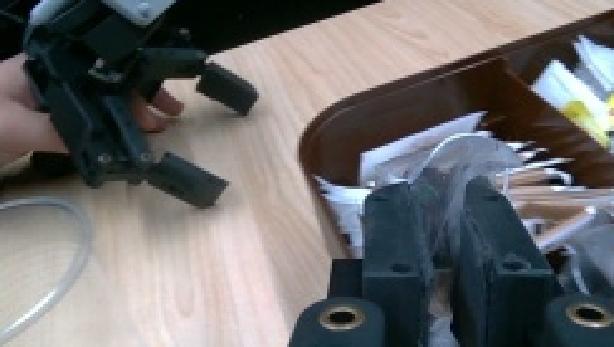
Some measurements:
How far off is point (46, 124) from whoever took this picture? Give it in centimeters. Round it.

33 cm.

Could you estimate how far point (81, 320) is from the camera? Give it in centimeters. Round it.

18 cm.

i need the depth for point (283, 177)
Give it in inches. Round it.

14 in.

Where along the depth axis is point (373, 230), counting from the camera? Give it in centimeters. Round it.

9 cm.

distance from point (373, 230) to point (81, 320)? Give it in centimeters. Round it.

13 cm.

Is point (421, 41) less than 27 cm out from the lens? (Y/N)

N.

